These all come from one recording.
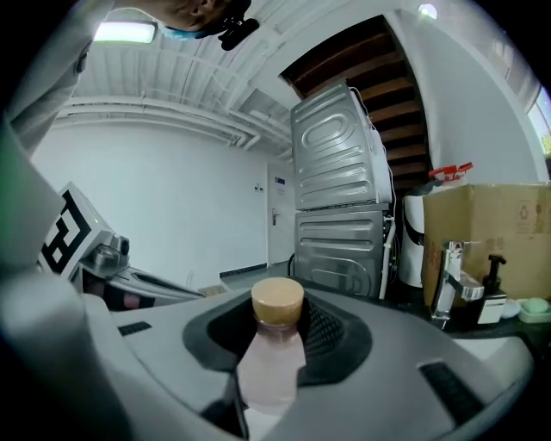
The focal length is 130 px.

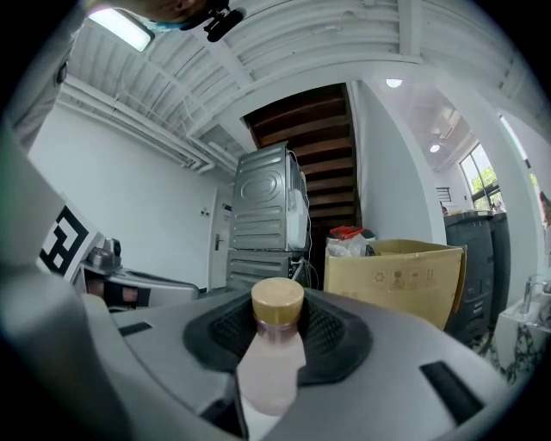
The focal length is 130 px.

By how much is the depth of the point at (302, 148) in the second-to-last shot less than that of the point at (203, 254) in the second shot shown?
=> 1448 millimeters
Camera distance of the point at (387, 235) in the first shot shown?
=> about 488 millimeters
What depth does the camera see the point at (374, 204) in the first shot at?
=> about 495 millimeters
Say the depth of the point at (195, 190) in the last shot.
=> about 2126 millimeters
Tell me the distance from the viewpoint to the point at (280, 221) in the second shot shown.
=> about 821 millimeters
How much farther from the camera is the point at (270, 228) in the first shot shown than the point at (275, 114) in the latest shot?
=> 1232 millimeters
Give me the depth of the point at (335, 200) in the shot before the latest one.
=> about 630 millimeters
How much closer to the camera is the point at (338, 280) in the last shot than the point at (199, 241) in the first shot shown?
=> 1306 millimeters
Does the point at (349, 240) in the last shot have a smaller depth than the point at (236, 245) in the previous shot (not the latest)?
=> yes
